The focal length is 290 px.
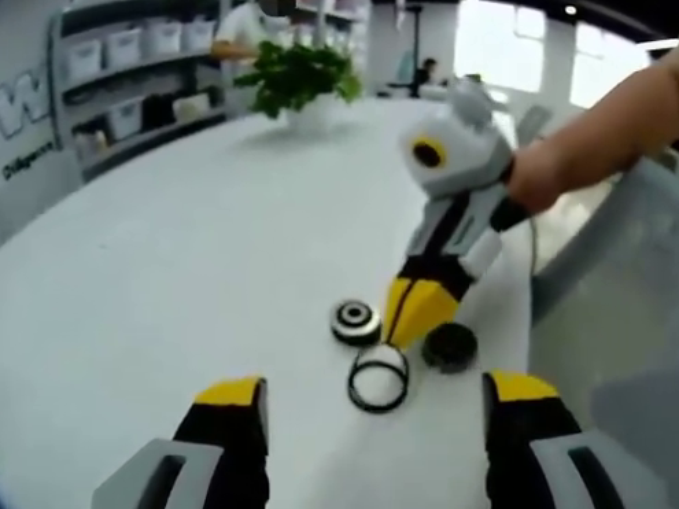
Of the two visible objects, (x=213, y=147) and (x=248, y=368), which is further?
(x=213, y=147)

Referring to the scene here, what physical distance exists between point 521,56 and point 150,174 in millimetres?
5264

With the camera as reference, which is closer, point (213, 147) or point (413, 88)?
point (213, 147)

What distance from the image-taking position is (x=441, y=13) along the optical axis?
344.6 centimetres

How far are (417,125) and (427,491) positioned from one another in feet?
0.835

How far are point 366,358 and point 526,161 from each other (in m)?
0.208

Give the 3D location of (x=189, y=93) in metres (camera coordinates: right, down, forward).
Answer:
(-1.436, -1.459, 2.161)

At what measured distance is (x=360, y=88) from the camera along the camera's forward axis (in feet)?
2.493

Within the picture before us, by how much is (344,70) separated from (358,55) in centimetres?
373.5

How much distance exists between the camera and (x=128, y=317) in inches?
10.17

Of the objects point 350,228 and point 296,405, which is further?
point 350,228

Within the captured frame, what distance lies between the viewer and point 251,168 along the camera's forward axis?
0.604 metres

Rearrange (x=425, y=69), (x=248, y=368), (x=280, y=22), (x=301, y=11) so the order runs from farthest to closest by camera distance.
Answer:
(x=425, y=69)
(x=301, y=11)
(x=280, y=22)
(x=248, y=368)

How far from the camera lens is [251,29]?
116.7 cm

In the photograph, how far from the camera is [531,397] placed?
0.073m

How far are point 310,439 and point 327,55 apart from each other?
0.833 meters

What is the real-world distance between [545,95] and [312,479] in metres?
5.416

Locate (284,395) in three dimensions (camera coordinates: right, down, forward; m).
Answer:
(-0.043, 0.106, 0.199)

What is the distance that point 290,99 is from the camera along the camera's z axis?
72.3cm

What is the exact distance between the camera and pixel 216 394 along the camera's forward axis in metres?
0.091

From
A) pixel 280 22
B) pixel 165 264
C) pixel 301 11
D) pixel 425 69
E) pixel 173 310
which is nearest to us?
pixel 173 310

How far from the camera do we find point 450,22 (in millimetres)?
3468

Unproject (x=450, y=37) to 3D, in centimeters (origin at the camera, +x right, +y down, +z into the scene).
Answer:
(175.5, -361.7, 360.4)
